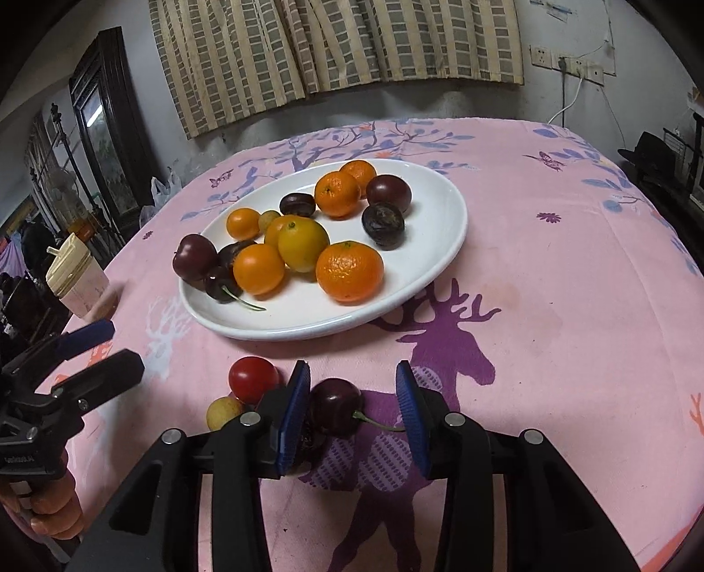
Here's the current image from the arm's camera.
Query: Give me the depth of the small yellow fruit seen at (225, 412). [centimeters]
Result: 12.9 centimeters
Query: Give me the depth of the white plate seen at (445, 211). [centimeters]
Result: 20.6 centimeters
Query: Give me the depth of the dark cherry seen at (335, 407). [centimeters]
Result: 11.8 centimeters
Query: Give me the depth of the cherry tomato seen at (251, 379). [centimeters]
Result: 13.5 centimeters
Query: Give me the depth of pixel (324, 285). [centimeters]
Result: 17.0 centimeters
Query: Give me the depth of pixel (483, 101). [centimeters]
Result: 70.7 centimeters
